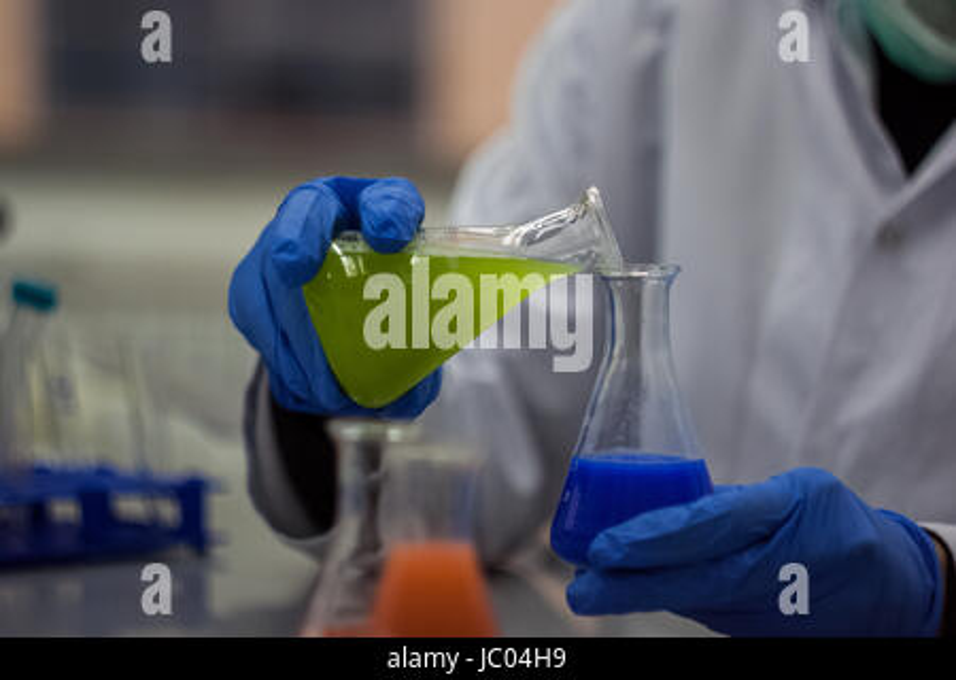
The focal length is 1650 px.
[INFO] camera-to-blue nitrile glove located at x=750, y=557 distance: 744 millimetres
